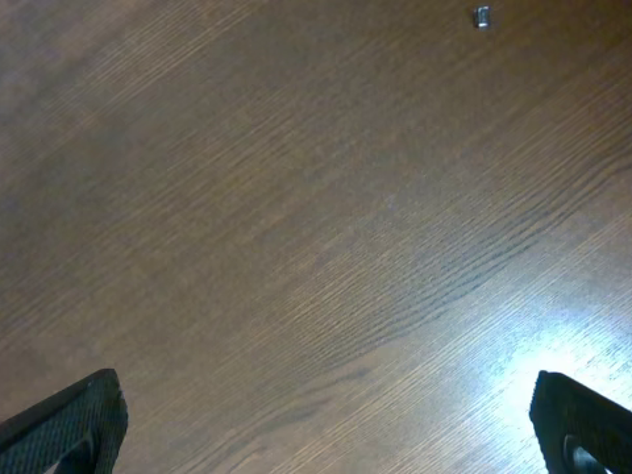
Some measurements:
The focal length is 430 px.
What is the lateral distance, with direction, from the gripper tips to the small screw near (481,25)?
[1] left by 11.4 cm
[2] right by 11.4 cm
2
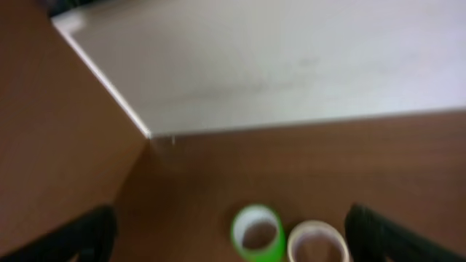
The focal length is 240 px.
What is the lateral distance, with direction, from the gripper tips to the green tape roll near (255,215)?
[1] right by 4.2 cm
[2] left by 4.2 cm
1
